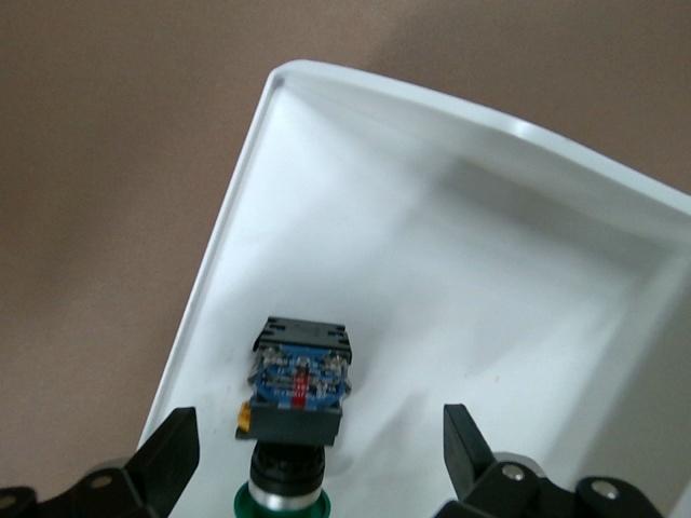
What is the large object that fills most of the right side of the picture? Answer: A white tray or bin
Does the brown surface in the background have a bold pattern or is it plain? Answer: It is plain brown with no bold pattern.
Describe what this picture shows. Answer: Two black gripper fingers reach in from the bottom edge over a white tray on a brown surface, with a small electrical part with a green end between them.
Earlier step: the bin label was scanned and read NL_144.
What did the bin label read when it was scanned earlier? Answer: NL_144
Range to the point @ column 243, row 205? Roughly is fine. Answer: That's 16cm.
